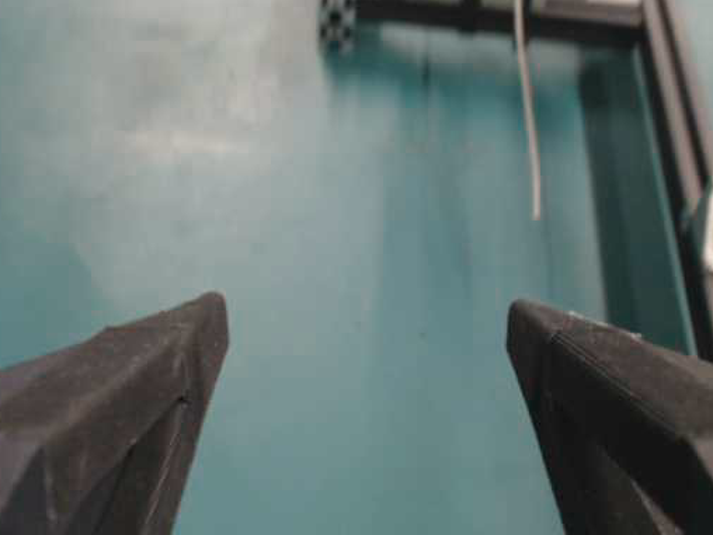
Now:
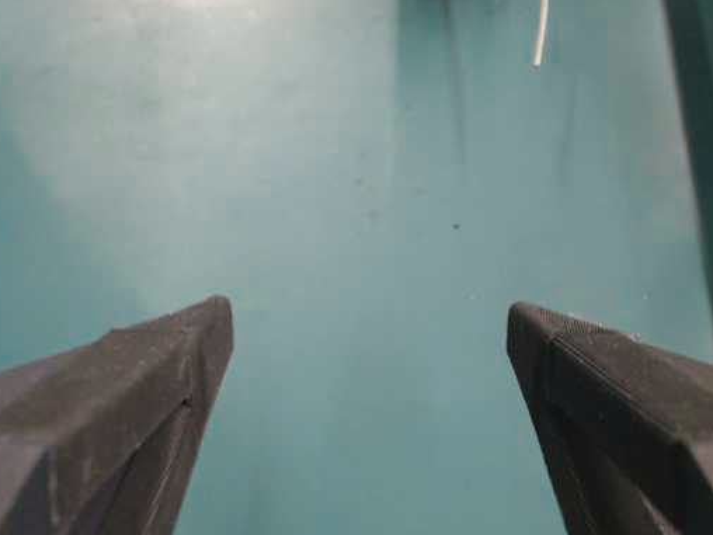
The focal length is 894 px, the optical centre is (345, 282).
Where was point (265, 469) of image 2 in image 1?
[271, 516]
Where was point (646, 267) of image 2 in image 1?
hidden
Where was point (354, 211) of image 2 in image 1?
[347, 319]
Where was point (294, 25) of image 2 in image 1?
[303, 171]
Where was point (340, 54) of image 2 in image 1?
[339, 195]
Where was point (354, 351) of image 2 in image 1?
[344, 428]
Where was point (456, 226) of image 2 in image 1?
[428, 335]
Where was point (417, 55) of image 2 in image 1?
[401, 200]
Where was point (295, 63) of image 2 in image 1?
[303, 201]
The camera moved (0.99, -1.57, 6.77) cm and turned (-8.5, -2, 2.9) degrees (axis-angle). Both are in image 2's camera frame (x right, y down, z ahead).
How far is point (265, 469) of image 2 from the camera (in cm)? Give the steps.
Match in image 1: (271, 516)
Lens distortion: small
Without the rotation = (271, 516) rotated by (8.5, 2, -2.9) degrees = (312, 381)
Shift in y = 381 - 469 = -88 px
Pixels from centre = 381 - 282 = 99 px
Depth = (focal length * move down - pixels from centre * move ahead) / shift = (894 * (-1.57) - 99 * 6.77) / (-88) = (-1403.58 - 670.23) / (-88) = -2073.81 / (-88) = 23.6 cm
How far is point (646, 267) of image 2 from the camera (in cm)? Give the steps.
Match in image 1: hidden, so can't triangulate
Depth: about 26.6 cm
